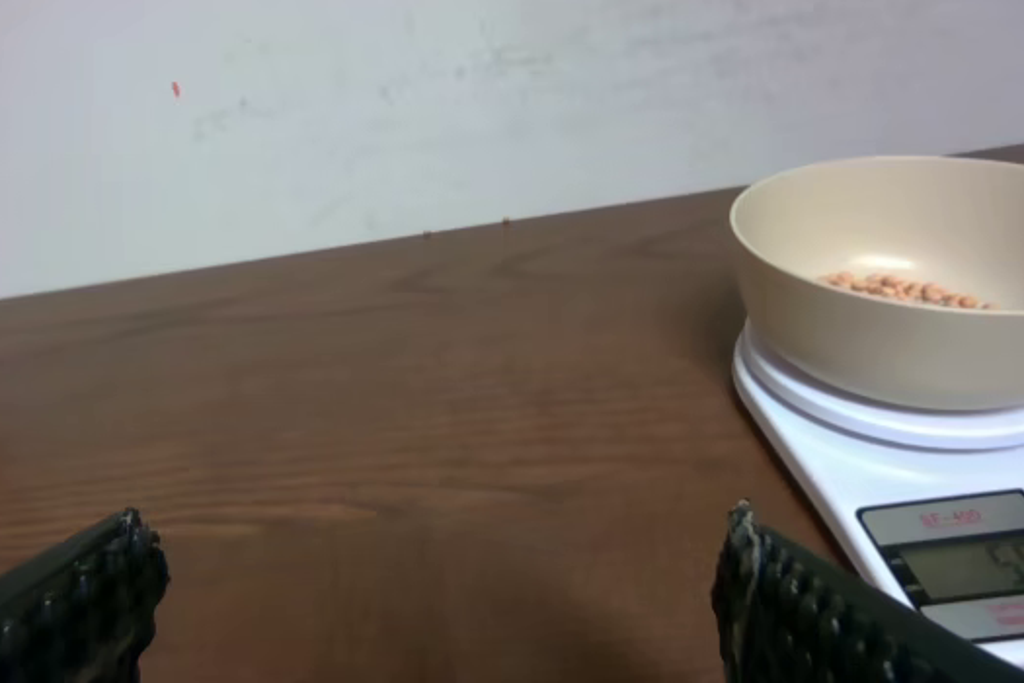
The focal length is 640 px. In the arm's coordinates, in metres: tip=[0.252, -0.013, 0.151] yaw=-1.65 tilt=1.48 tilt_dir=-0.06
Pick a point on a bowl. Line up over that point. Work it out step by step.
Bowl: pixel (948, 223)
Where the gripper would land: below the picture
Offset right in the picture ≈ 0.262 m
Offset up in the picture ≈ 0.256 m
Picture right, in the arm's axes = (cos(yaw), sin(yaw)) = (cos(-1.65), sin(-1.65)) = (-0.079, -0.997)
Picture up, in the arm's axes = (-sin(yaw), cos(yaw)) = (0.997, -0.079)
Move = offset right * picture right + offset up * picture up = 0.262 * (-0.079, -0.997) + 0.256 * (0.997, -0.079) = (0.235, -0.281) m
Target = tip + move = (0.252, -0.013) + (0.235, -0.281) = (0.487, -0.294) m
Length of the move = sqrt(0.235^2 + (-0.281)^2) = 0.366 m
Already lined up (within 0.02 m)? 0.366 >= 0.02, so no
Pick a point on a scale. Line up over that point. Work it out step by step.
Scale: pixel (931, 484)
Where the gripper would land: below the picture
Offset right in the picture ≈ 0.184 m
Offset up in the picture ≈ 0.126 m
Picture right, in the arm's axes = (cos(yaw), sin(yaw)) = (cos(-1.65), sin(-1.65)) = (-0.079, -0.997)
Picture up, in the arm's axes = (-sin(yaw), cos(yaw)) = (0.997, -0.079)
Move = offset right * picture right + offset up * picture up = 0.184 * (-0.079, -0.997) + 0.126 * (0.997, -0.079) = (0.111, -0.193) m
Target = tip + move = (0.252, -0.013) + (0.111, -0.193) = (0.363, -0.206) m
Length of the move = sqrt(0.111^2 + (-0.193)^2) = 0.223 m
Already lined up (within 0.02 m)? 0.223 >= 0.02, so no
